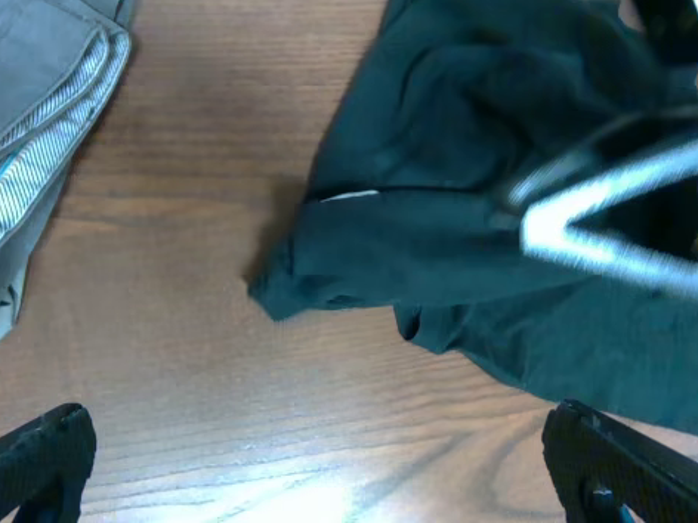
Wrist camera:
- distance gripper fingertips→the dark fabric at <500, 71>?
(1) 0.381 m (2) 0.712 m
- 1
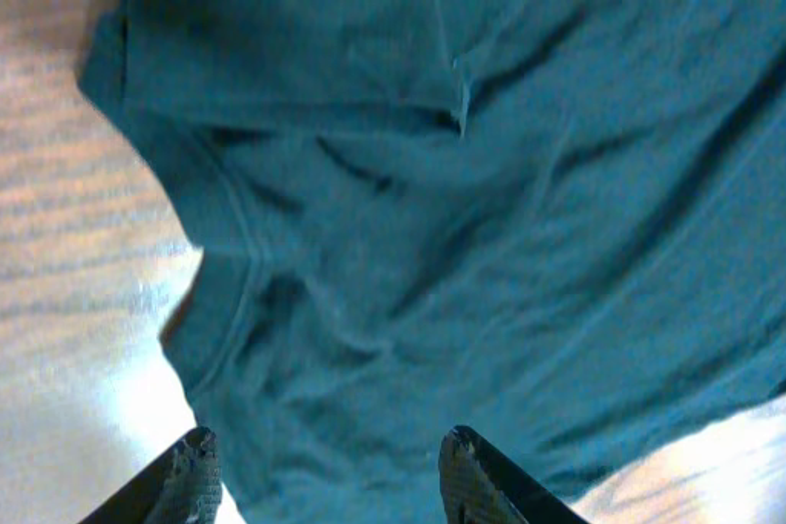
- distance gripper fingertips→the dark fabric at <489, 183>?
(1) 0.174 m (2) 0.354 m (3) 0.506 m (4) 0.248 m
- 1
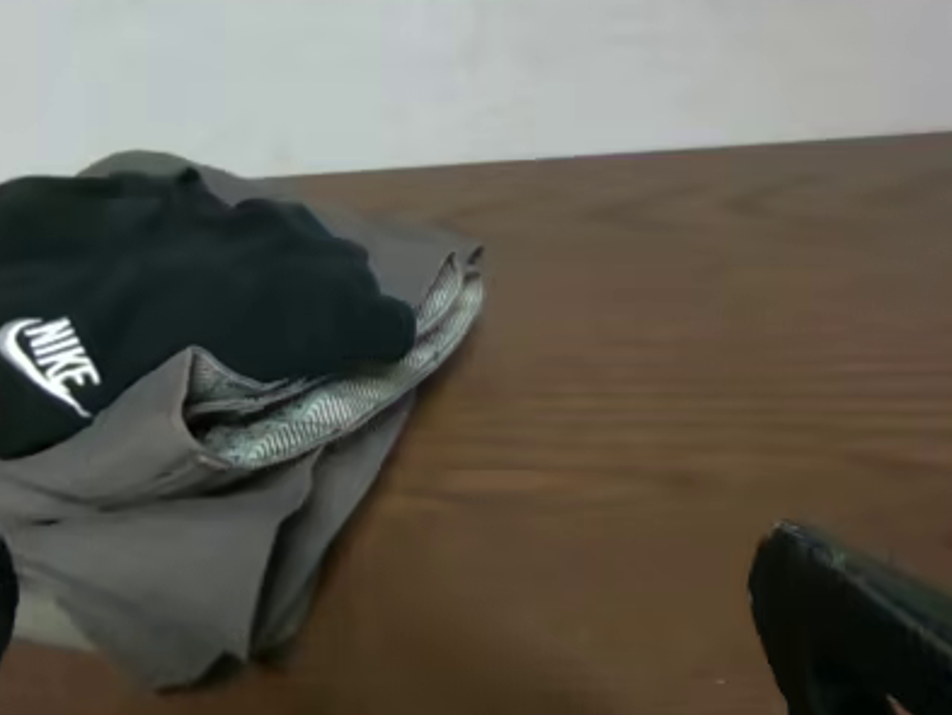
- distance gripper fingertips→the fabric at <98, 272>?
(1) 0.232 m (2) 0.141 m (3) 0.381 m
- 1
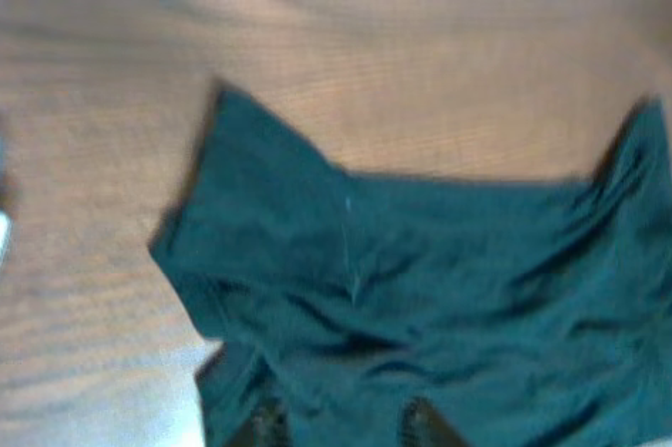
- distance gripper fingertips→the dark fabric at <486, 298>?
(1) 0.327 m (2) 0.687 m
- 1
